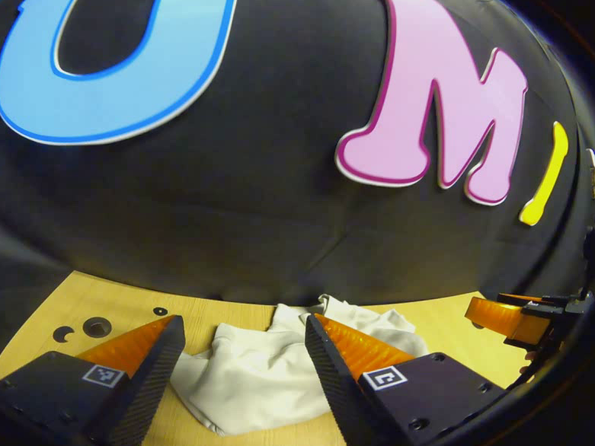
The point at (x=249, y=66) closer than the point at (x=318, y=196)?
yes
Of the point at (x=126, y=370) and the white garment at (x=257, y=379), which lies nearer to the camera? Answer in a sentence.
It looks like the point at (x=126, y=370) is nearer.
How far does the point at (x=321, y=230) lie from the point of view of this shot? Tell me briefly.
Approximately 30.1 centimeters.
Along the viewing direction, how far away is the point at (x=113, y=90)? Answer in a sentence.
The camera is 14.9 centimeters from the point at (x=113, y=90).
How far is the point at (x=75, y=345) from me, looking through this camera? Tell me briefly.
Maybe 23.0 centimeters.
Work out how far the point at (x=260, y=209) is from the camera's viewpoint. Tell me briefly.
Looks like 27.1 centimeters.
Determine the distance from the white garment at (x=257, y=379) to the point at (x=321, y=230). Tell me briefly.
Close to 27.3 centimeters.
